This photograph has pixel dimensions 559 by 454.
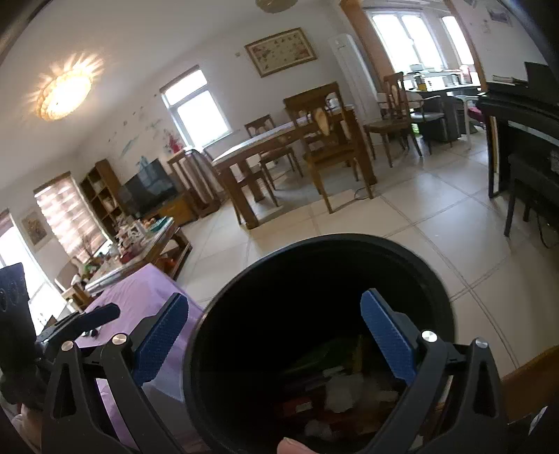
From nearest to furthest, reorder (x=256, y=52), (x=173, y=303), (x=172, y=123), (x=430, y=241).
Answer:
(x=173, y=303) < (x=430, y=241) < (x=256, y=52) < (x=172, y=123)

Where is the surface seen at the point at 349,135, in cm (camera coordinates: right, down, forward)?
(56.8, -74.9, 145.6)

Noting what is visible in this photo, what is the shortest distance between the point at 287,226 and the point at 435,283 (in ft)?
5.580

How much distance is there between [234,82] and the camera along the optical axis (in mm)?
2595

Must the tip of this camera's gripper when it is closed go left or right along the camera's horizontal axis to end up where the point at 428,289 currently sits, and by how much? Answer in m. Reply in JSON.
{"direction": "right", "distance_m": 0.125}

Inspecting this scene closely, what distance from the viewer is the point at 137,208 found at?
332.3 cm

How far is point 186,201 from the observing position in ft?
10.088

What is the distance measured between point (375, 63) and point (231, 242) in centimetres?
309.0

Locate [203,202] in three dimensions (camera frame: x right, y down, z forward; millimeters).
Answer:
(-1143, -498, 3283)

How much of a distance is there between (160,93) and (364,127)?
10.240ft

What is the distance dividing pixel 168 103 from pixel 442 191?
12.525 ft

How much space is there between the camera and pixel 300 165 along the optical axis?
9.619 feet

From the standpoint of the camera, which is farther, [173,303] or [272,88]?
[272,88]

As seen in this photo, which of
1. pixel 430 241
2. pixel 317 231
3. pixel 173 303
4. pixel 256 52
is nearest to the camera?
pixel 173 303

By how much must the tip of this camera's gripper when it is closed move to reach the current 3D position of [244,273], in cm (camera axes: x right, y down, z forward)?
(-4.1, 1.4, 14.1)

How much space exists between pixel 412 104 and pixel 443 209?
131.5cm

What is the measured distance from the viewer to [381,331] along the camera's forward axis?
82 mm

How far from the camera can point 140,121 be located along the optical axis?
278.0 cm

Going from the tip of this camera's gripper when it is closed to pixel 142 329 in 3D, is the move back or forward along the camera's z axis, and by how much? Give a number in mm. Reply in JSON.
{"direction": "back", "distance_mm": 58}

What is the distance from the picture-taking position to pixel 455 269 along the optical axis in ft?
2.498

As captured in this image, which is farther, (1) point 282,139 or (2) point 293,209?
(2) point 293,209

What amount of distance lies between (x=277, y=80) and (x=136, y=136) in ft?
8.330

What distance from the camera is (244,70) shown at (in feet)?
8.185

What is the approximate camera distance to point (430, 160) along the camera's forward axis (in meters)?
1.677

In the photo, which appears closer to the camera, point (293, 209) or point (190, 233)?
point (293, 209)

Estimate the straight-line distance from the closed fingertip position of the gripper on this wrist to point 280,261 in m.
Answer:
0.150

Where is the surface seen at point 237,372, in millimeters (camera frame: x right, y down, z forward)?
(-50, 179, 232)
